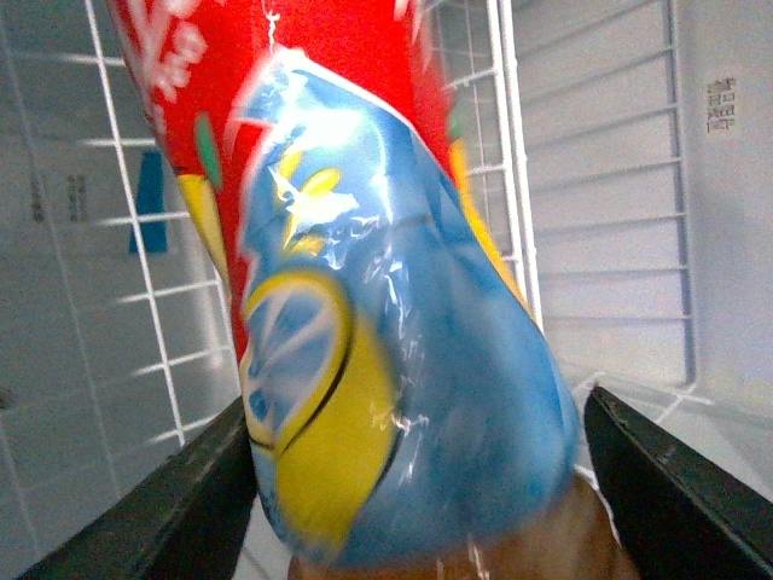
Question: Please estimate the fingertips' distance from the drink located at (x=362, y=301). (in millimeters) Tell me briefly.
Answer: It's 38 mm.

